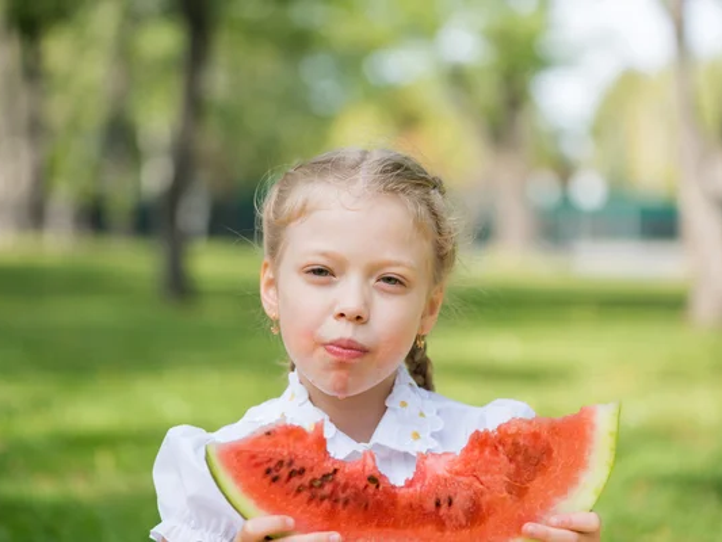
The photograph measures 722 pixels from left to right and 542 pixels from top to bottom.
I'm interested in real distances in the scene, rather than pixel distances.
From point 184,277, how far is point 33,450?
33.3 feet

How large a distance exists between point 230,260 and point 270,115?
12787mm

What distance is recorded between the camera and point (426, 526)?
2.22 m

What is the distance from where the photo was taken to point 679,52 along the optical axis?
14216 mm

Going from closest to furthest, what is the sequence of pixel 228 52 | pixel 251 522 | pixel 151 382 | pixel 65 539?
pixel 251 522 → pixel 65 539 → pixel 151 382 → pixel 228 52

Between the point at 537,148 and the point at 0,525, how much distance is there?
49443 millimetres

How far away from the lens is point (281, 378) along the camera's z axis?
309 cm

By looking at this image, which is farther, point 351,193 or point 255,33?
point 255,33

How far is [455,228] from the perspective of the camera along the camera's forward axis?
2601 mm

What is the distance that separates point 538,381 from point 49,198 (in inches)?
1356

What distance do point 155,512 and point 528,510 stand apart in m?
2.73

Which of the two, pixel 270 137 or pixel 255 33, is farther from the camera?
pixel 270 137

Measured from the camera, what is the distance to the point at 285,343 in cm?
241

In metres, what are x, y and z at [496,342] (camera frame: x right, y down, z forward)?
(1.40, 0.74, 12.28)

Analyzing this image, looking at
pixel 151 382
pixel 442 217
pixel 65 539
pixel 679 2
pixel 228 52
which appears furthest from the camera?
pixel 228 52

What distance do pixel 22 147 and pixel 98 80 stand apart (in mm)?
4311

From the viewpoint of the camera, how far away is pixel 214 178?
46.3 meters

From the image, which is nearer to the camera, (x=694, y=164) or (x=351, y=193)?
(x=351, y=193)

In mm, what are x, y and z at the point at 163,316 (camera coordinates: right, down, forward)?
(-2345, 538, 13986)

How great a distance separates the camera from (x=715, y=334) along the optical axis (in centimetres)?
1359

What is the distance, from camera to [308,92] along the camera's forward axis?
128 ft

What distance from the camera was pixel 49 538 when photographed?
4255 millimetres

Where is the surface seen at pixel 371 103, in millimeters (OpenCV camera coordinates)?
(441, -6815, 48166)
